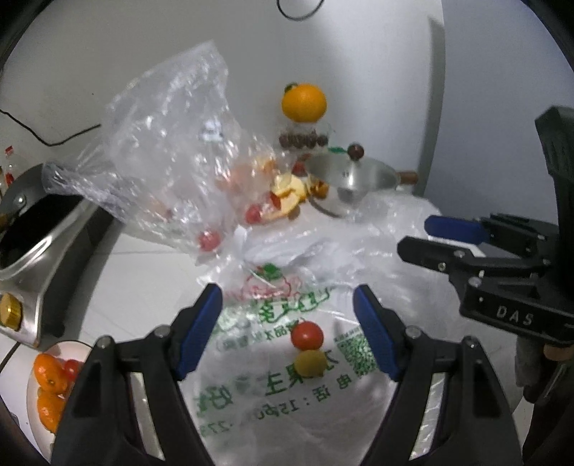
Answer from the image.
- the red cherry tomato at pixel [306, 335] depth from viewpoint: 6.6 inches
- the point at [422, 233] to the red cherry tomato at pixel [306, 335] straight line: 5.9 inches
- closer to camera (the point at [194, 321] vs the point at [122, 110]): the point at [194, 321]
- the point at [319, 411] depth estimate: 5.1 inches
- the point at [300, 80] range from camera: 18.3 inches
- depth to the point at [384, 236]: 7.7 inches
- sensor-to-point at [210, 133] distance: 10.0 inches
